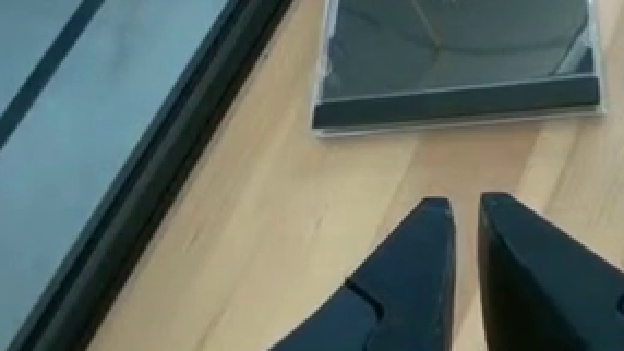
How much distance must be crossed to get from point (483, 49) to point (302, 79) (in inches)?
3.45

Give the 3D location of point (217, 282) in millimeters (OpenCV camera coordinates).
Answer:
(-39, 44, 305)

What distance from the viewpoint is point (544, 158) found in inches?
10.79

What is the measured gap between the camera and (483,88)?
0.964 ft

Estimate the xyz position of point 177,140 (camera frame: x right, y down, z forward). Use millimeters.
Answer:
(-61, -17, 331)

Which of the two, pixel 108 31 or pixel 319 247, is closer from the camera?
pixel 319 247

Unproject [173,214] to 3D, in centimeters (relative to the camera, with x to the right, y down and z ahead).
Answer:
(-6.2, 1.7, 32.9)

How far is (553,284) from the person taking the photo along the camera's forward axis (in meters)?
0.074

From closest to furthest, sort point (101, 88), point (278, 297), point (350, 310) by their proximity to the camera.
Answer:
1. point (350, 310)
2. point (278, 297)
3. point (101, 88)

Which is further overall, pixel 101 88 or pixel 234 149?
pixel 101 88

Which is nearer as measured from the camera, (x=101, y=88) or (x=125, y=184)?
(x=125, y=184)

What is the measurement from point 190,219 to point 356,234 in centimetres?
8.0

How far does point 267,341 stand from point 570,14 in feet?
0.614

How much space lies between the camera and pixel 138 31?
1.789 m

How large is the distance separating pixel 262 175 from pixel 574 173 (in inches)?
5.30

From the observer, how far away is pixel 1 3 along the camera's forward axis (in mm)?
2067

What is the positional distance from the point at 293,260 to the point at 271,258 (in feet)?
0.033

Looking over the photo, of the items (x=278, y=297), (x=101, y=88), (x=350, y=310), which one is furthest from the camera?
(x=101, y=88)

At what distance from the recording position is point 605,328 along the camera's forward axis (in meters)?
0.064

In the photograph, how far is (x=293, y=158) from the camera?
1.047 feet

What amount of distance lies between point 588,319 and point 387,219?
222mm

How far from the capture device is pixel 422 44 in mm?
316

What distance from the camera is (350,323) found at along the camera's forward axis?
0.069m
